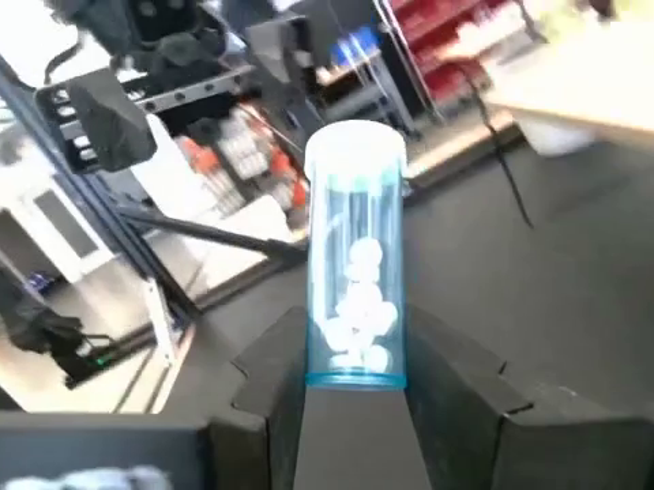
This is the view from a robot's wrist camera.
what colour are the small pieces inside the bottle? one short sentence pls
The pieces inside the bottle are white.
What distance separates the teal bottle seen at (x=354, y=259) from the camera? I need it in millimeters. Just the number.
103
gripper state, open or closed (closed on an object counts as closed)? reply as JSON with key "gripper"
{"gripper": "closed"}
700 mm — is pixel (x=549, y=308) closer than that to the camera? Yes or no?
Yes
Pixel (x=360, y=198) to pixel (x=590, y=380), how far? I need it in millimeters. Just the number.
259
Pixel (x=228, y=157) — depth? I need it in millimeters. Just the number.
2693
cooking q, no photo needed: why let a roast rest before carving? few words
So it keeps its juices
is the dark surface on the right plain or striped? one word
Plain
